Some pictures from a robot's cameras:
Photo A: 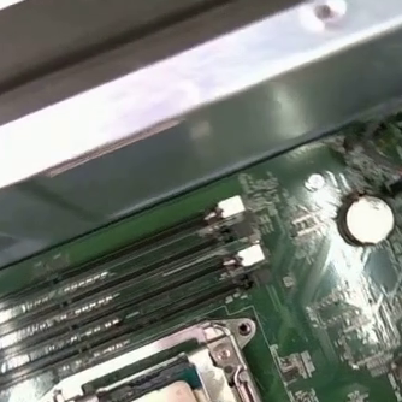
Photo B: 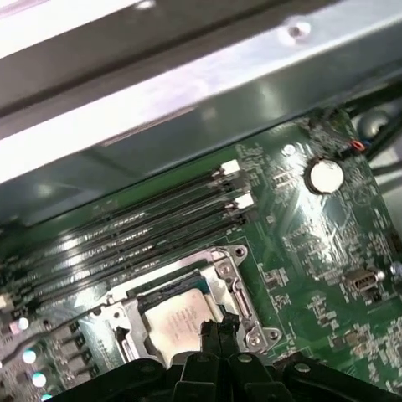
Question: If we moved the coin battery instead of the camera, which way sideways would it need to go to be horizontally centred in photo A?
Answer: left

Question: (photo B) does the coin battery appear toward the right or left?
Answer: right

